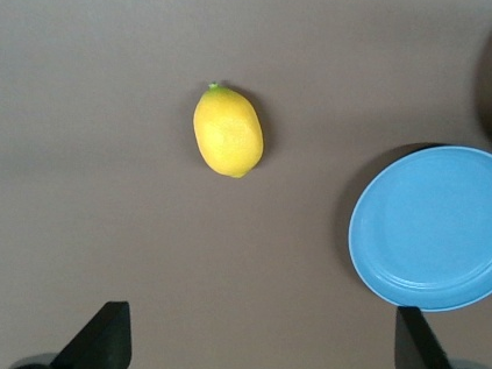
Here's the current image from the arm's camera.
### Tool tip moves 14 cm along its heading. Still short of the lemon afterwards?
Yes.

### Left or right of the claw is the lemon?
Left.

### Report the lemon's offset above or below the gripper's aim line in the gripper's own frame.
Up 7.6 cm.

